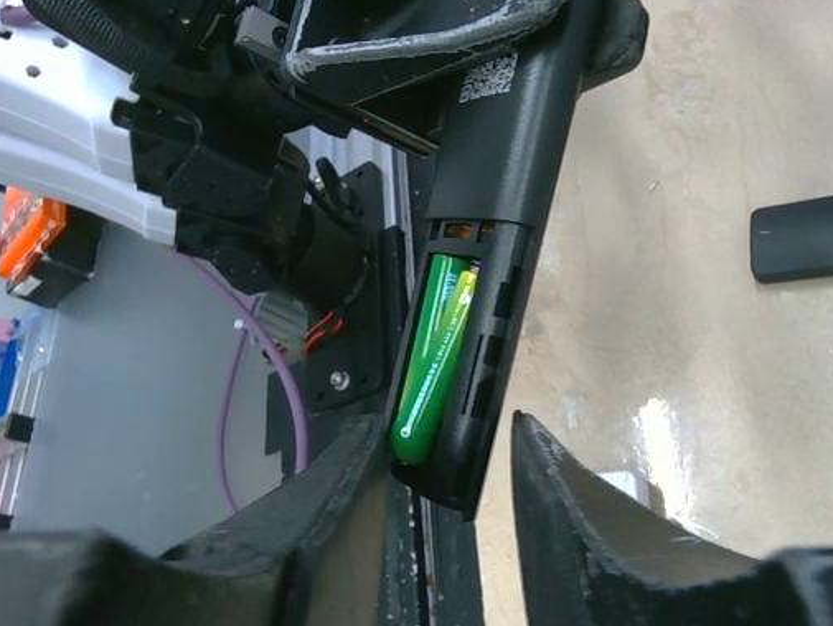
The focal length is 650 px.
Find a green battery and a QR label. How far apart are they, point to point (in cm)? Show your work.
Green battery: at (428, 385), depth ≈ 13.7 cm
QR label: at (489, 80), depth ≈ 13.9 cm
Offset in the image plane ≈ 6.7 cm
Depth offset = 13.9 − 13.7 = 0.2 cm
Total distance = √(offset in the image plane² + depth offset²) = √(6.7² + 0.2²) = 6.7 cm
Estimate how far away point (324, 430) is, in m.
0.448
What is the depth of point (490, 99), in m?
0.137
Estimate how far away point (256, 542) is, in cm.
7.4
